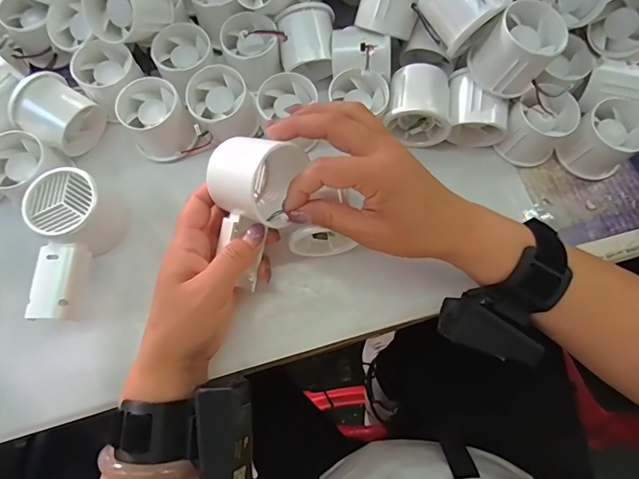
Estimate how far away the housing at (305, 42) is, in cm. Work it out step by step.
Opposite edges: (312, 1), (313, 82)
Actual size ≈ 7.4 cm
Apparent size = √((313 − 312)² + (82 − 1)²) = 81 px
Focal length ≈ 430 px
Distance = focal length × actual size ÷ apparent size = 430 × 7.4 ÷ 81 = 39.3 cm
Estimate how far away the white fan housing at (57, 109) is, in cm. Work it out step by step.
Opposite edges: (15, 88), (101, 136)
Actual size ≈ 8.7 cm
Apparent size = √((101 − 15)² + (136 − 88)²) = 98 px
Distance = focal length × actual size ÷ apparent size = 430 × 8.7 ÷ 98 = 38.2 cm
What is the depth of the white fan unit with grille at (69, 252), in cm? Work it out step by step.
Opposite edges: (70, 167), (70, 318)
Actual size ≈ 11.8 cm
Apparent size = 318 − 167 = 151 px
Distance = focal length × actual size ÷ apparent size = 430 × 11.8 ÷ 151 = 33.6 cm
